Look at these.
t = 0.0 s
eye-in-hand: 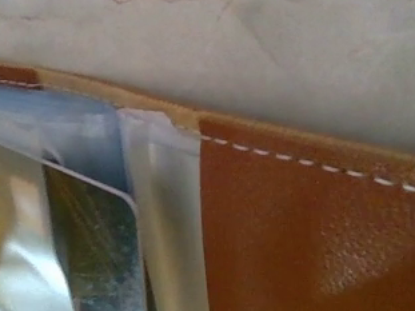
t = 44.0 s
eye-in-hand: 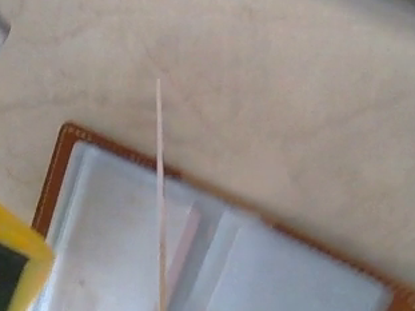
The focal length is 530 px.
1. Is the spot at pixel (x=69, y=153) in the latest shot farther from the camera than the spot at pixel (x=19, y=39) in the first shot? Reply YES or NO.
YES
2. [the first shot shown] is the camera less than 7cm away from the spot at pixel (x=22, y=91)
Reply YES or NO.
NO
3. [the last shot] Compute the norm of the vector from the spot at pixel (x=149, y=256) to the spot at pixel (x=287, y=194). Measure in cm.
5.9
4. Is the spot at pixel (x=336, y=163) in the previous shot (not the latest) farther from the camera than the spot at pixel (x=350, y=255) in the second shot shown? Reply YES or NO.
NO
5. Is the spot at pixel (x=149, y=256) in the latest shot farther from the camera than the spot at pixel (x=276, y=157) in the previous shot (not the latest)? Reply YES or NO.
YES
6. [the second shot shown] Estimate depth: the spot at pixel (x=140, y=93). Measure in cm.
21.7
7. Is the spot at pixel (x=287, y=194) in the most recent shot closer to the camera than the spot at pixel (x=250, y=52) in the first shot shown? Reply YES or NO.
NO
